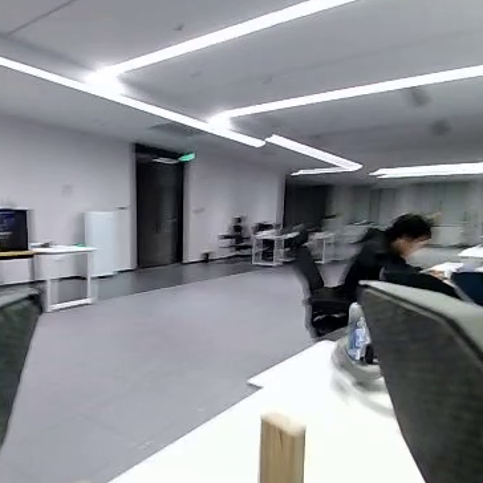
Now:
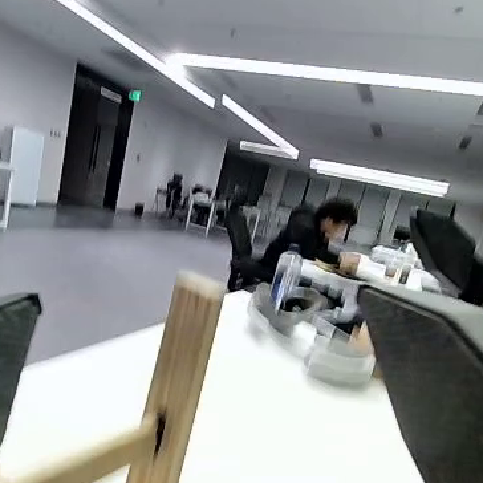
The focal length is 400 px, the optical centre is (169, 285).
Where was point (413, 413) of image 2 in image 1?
on the gripper
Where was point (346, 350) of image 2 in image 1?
hidden
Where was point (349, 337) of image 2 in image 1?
hidden
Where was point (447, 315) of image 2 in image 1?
on the gripper
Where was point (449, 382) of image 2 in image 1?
on the gripper
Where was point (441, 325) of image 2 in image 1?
on the gripper
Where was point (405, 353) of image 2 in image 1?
on the gripper
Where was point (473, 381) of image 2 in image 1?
on the gripper
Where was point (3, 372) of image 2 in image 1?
on the gripper
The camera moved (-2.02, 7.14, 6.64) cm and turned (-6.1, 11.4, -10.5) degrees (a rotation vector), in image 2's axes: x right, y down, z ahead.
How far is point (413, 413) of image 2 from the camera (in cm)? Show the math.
In image 1: it moves with the camera, so can't triangulate
Estimated depth ≈ 7.5 cm
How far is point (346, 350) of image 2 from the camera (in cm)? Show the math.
In image 1: hidden, so can't triangulate
Estimated depth ≈ 66.6 cm
